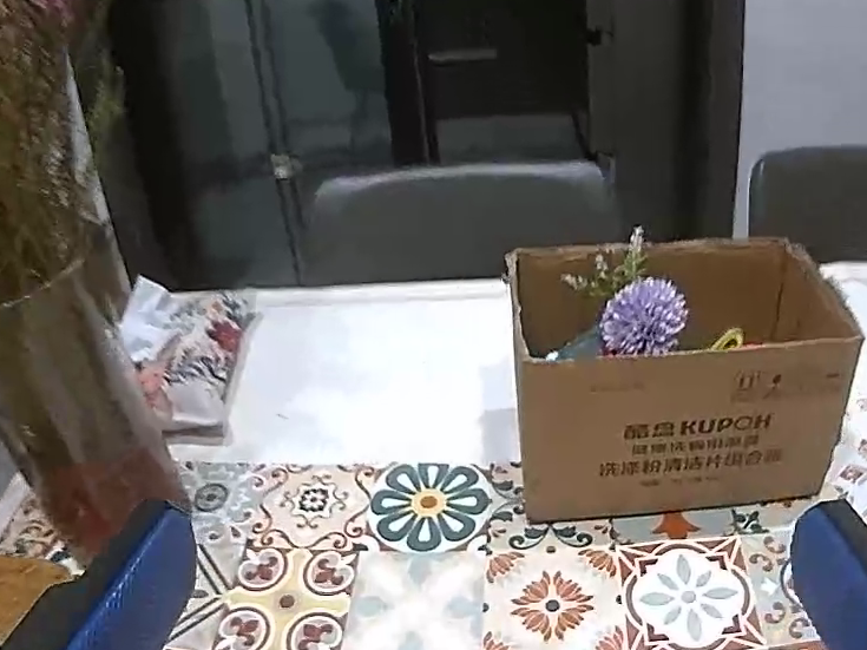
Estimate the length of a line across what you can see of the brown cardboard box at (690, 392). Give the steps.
Physical span: about 20.4 cm
Opposite edges: (681, 243), (698, 506)
Span in the image = sqrt((698 - 681)^2 + (506 - 243)^2) = 264 px
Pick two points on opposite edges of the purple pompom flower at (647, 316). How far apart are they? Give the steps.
Physical span: about 6.0 cm
Opposite edges: (601, 316), (687, 316)
Span in the image = 687 - 601 = 86 px
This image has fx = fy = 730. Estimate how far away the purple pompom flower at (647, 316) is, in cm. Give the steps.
Depth = focal length * physical span / span in the image = 730 * 6.0 / 86 = 50.9 cm
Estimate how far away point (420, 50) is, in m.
1.605
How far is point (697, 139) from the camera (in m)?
1.666
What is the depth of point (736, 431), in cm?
47.0
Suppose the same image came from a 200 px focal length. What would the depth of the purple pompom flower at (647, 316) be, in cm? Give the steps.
Depth = focal length * physical span / span in the image = 200 * 6.0 / 86 = 14.0 cm
